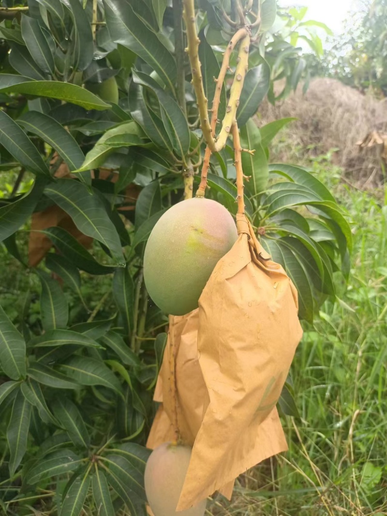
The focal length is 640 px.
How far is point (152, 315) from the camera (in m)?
0.99
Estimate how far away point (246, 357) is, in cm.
58.9
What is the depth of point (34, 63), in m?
0.84
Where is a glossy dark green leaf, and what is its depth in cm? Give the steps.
Position in the image: (210, 75)
Opposite edges: (200, 32), (221, 119)
Size in pixels = √((221 − 200)² + (119 − 32)²) = 89 px
Real size ≈ 11.1 cm
Depth = focal length × real size / size in pixels = 640 × 11.1 / 89 = 79.8 cm
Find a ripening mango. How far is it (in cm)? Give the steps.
Position in the image: (186, 252)
Opposite edges: (159, 307), (212, 200)
Size in pixels = √((212 − 159)² + (307 − 200)²) = 119 px
Real size ≈ 11.9 cm
Depth = focal length × real size / size in pixels = 640 × 11.9 / 119 = 64.0 cm
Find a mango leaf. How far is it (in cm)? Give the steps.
Position in the image: (87, 214)
Opposite edges: (57, 181), (124, 263)
Size in pixels = √((124 − 57)² + (263 − 181)²) = 106 px
Real size ≈ 13.6 cm
Depth = focal length × real size / size in pixels = 640 × 13.6 / 106 = 82.1 cm
